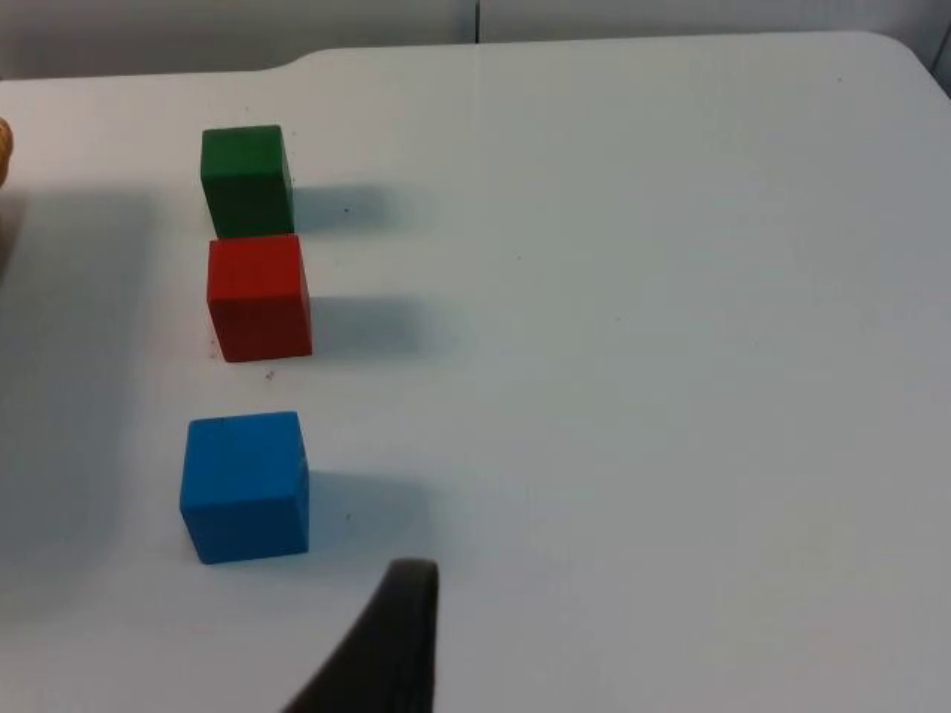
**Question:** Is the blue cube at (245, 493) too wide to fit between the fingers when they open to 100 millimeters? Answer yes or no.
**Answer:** no

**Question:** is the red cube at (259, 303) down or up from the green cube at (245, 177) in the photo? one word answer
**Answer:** down

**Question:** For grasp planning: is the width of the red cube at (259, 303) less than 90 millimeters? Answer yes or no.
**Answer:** yes

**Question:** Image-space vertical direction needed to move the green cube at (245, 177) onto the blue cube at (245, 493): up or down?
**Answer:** down

